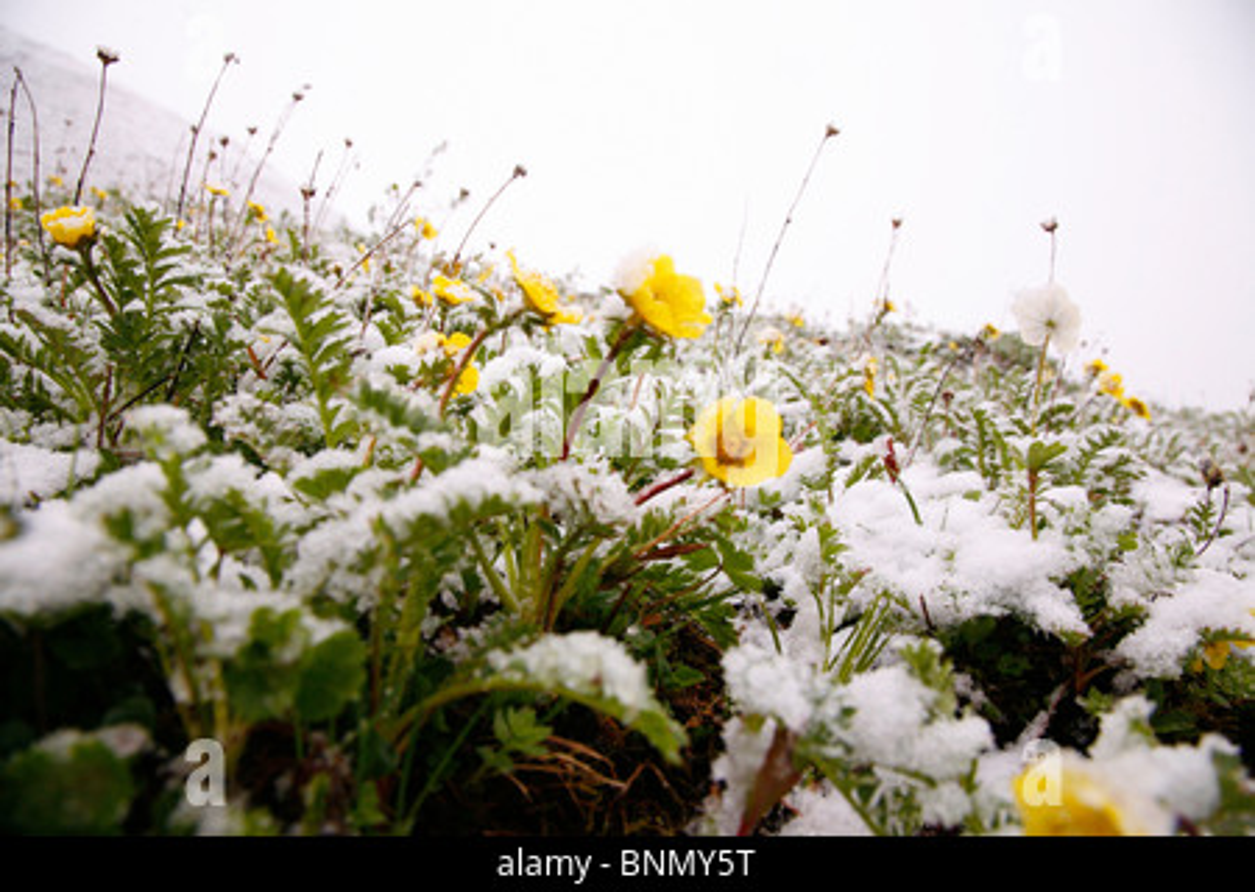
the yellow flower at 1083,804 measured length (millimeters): 32
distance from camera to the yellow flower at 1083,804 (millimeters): 150
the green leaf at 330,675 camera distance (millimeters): 160
